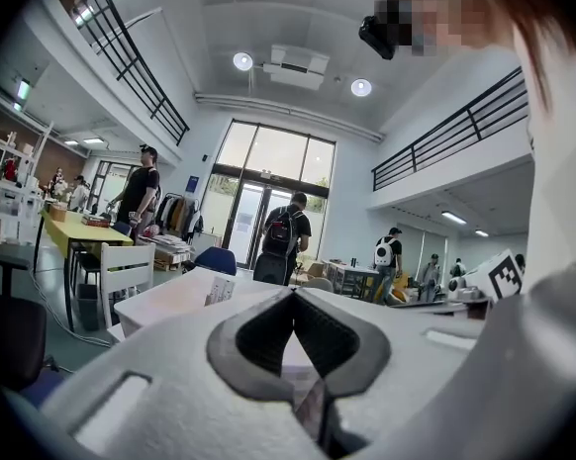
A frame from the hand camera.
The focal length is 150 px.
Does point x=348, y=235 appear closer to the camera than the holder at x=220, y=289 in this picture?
No.
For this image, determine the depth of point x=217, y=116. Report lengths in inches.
150.0 in.
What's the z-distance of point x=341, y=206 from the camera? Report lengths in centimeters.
402.3 cm.
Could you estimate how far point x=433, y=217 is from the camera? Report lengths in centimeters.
375.2 cm.
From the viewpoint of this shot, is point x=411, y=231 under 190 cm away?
No.
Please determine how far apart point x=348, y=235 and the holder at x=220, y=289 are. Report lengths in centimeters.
398.0 cm.
